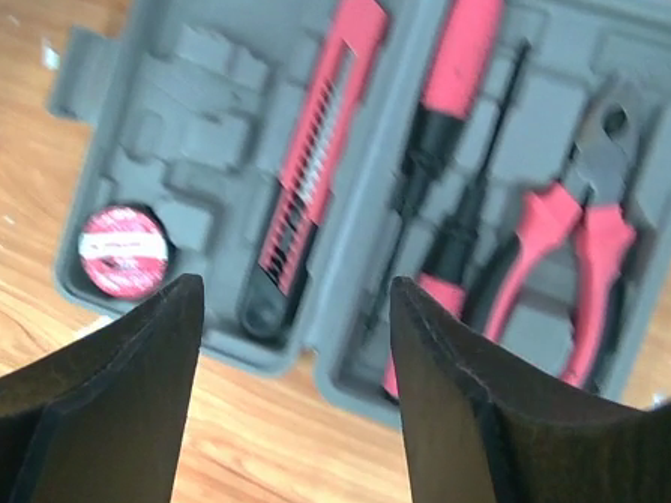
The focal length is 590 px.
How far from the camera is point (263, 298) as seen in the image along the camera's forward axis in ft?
0.85

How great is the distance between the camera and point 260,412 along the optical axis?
28.7cm

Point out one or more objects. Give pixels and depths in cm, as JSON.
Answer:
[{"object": "case", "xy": [294, 287], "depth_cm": 25.9}, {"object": "pink utility knife", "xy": [317, 152], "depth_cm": 25.6}, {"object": "round pink tape measure", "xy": [125, 249], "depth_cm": 26.8}]

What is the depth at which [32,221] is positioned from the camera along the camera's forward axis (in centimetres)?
29.4

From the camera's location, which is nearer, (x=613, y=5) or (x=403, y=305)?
(x=403, y=305)

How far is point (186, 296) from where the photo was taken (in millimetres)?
133

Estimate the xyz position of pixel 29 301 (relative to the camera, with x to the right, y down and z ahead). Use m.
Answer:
(-0.158, 0.026, 0.298)

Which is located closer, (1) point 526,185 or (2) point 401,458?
(1) point 526,185

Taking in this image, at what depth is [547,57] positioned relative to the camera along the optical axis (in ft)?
0.81

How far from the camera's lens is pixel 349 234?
250 mm

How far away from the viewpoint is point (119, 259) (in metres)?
0.27

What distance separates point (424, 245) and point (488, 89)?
72mm

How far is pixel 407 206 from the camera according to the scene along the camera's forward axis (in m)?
0.25

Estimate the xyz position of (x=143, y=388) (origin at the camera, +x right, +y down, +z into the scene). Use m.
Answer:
(-0.033, 0.024, 0.101)

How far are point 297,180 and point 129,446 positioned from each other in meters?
0.17

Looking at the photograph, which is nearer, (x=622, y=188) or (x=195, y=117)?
(x=622, y=188)

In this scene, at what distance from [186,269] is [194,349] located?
0.14 meters

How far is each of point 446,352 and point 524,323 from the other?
162 millimetres
